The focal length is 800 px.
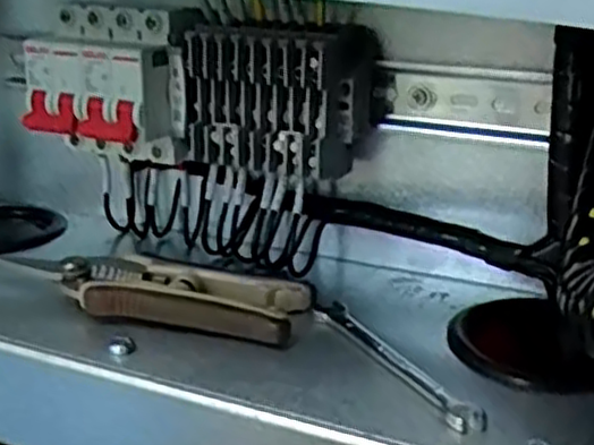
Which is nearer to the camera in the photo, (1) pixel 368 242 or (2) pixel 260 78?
(2) pixel 260 78

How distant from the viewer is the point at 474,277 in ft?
1.346

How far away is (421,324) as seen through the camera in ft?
1.269

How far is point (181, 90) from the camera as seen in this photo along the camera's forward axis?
397 mm

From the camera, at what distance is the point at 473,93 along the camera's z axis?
1.249 ft

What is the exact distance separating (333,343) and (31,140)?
0.261 m

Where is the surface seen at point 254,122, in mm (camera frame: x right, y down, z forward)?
(-20, -48, 386)

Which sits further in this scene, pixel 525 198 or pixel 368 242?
pixel 368 242

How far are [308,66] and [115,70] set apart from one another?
0.318 feet

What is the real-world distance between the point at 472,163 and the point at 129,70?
0.563 feet

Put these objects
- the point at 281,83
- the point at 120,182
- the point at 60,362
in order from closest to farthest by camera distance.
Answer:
1. the point at 60,362
2. the point at 281,83
3. the point at 120,182

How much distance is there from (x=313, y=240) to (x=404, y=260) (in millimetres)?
49

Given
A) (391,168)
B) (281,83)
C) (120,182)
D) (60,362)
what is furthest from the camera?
(120,182)

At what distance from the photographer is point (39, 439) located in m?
0.355

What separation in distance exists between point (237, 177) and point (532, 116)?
0.150m

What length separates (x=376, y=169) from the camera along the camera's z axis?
1.378 ft

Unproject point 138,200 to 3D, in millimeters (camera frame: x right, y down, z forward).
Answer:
(-92, -13, 470)

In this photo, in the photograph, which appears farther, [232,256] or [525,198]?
[232,256]

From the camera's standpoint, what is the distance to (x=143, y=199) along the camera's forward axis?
1.548 feet

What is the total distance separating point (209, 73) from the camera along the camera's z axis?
1.270 ft

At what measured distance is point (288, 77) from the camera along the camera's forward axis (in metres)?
0.367

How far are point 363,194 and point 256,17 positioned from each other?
0.354 ft

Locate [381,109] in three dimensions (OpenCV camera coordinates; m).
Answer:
(0.043, -0.058, 0.406)
